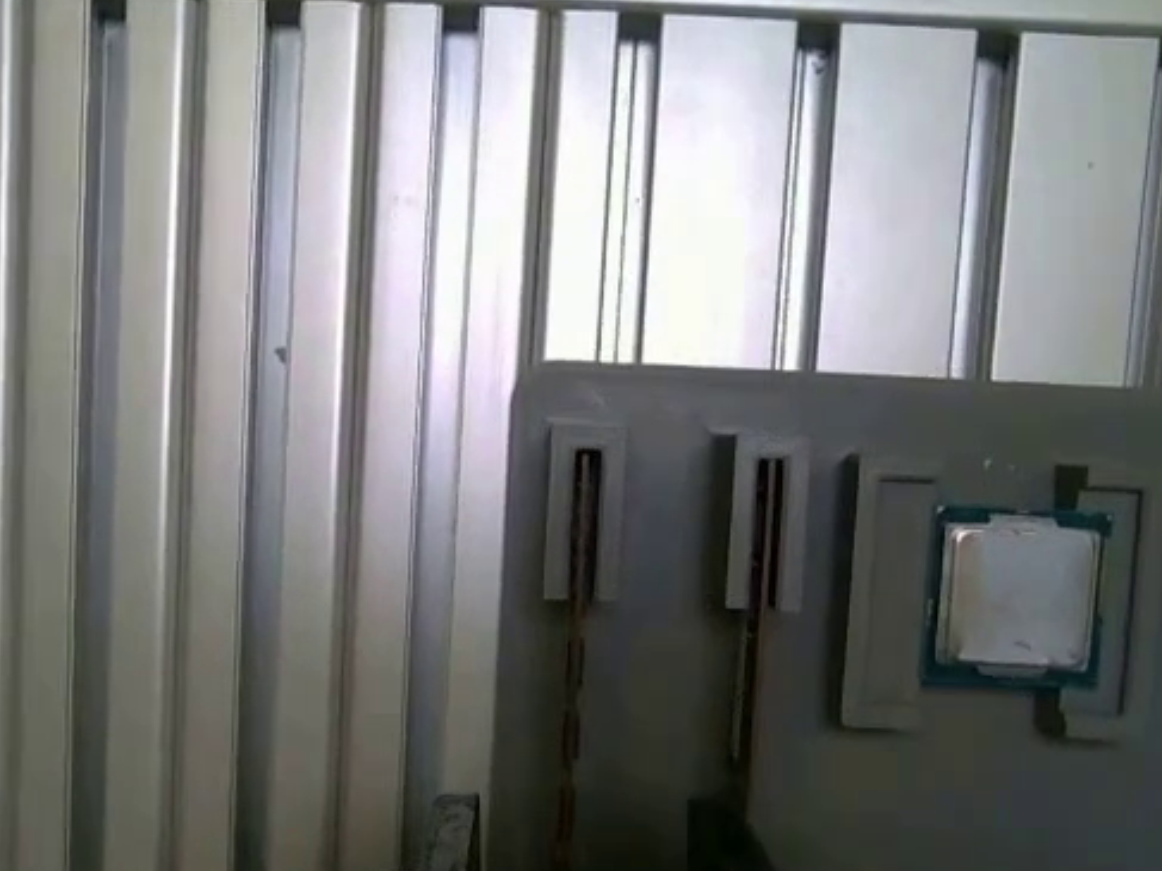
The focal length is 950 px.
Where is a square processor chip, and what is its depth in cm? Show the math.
Location: (1010, 619)
Opposite edges: (1013, 685), (1021, 514)
Size in the image = √((1021 - 1013)² + (685 - 514)²) = 171 px
Actual size ≈ 3.6 cm
Distance = focal length × actual size / size in the image = 950 × 3.6 / 171 = 20.0 cm
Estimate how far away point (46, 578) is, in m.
0.21
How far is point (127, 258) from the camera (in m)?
0.21
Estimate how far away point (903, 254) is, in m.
0.20
